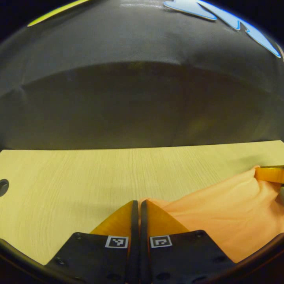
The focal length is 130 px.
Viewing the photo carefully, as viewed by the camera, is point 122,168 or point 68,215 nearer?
point 68,215

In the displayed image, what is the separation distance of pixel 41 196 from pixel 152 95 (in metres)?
0.270

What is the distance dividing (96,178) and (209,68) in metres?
0.308

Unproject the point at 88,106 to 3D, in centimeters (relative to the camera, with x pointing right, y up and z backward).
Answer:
(-9.1, 7.1, -19.4)

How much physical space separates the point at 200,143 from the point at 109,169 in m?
0.214

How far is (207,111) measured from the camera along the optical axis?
0.753ft

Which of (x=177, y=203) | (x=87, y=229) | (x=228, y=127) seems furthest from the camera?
(x=228, y=127)

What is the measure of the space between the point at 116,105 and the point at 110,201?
0.174 metres

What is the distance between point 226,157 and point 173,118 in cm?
17.9

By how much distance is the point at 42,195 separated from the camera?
0.139 metres

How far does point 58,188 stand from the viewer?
6.33 inches

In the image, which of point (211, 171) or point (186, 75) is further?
point (211, 171)

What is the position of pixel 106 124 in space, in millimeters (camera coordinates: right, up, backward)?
(-65, 36, -220)

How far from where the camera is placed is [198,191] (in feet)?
0.578

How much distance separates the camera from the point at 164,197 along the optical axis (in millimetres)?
171

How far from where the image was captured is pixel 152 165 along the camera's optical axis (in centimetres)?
23.1

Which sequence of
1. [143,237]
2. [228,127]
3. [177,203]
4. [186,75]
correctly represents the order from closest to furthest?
[143,237] < [177,203] < [186,75] < [228,127]

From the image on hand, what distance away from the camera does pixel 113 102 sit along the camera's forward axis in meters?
0.198

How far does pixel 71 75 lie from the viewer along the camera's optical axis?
157 mm

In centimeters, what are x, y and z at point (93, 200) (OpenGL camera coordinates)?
(-7.0, -9.7, -15.5)

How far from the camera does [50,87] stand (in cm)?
16.0

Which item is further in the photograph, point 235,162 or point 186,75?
point 235,162
